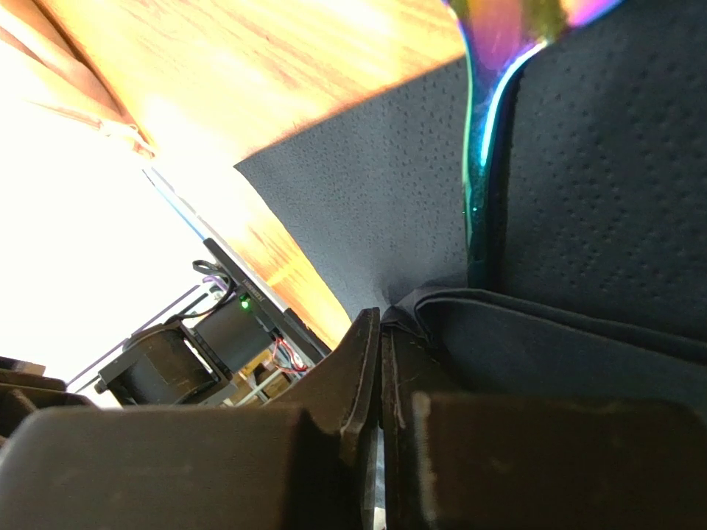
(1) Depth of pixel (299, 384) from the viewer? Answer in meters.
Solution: approx. 0.089 meters
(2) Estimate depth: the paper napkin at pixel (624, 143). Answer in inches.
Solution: approx. 1.8 inches
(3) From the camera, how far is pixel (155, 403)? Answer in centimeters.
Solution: approx. 40.6 centimeters
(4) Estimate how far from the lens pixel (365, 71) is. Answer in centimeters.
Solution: approx. 7.6 centimeters
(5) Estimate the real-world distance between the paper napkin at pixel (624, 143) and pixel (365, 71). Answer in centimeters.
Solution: approx. 4.3 centimeters
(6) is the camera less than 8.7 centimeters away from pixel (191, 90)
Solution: no
